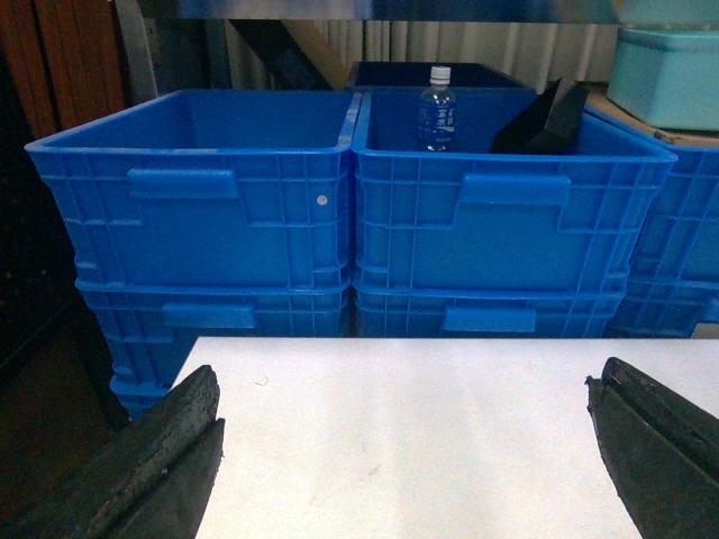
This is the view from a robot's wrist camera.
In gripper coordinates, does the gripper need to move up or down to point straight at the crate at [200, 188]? Down.
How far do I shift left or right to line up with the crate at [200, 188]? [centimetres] Left 16.5cm.
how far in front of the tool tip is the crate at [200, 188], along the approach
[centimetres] 33.8cm.
